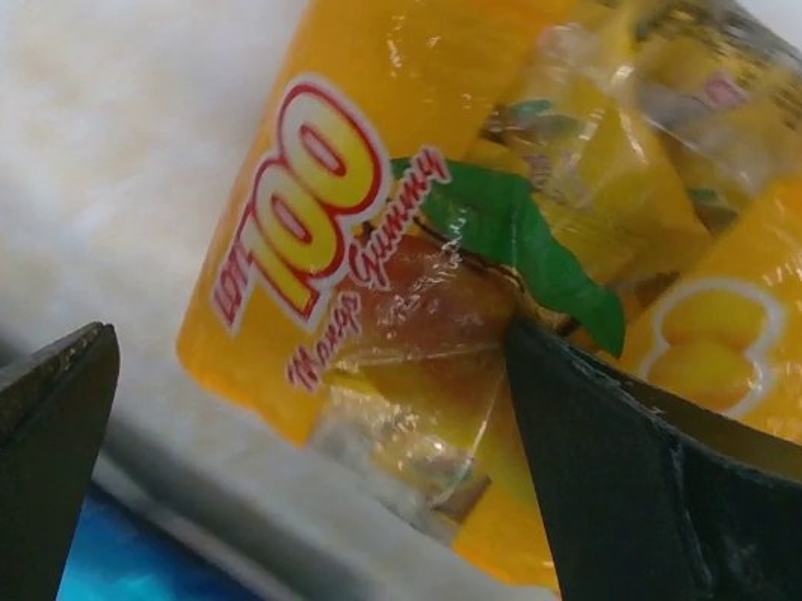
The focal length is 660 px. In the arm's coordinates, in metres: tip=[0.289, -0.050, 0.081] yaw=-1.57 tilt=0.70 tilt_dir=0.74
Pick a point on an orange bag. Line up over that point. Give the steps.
Orange bag: pixel (535, 224)
Going straight down, the gripper lands at: (312, 333)
Gap right in the picture ≈ 0.045 m
Gap up in the picture ≈ 0.032 m
Picture right, in the arm's axes = (cos(yaw), sin(yaw)) = (cos(-1.57), sin(-1.57)) = (0.001, -1.000)
Picture up, in the arm's axes = (-sin(yaw), cos(yaw)) = (1.000, 0.001)
Move = gap right × picture right + gap up × picture up = 0.045 × (0.001, -1.000) + 0.032 × (1.000, 0.001) = (0.032, -0.045) m
Goal = tip + move = (0.289, -0.050) + (0.032, -0.045) = (0.321, -0.095) m
Length of the move = √(0.032² + (-0.045)²) = 0.055 m
Lined up to begin with (within 0.02 m)? 0.055 ≥ 0.02, so no
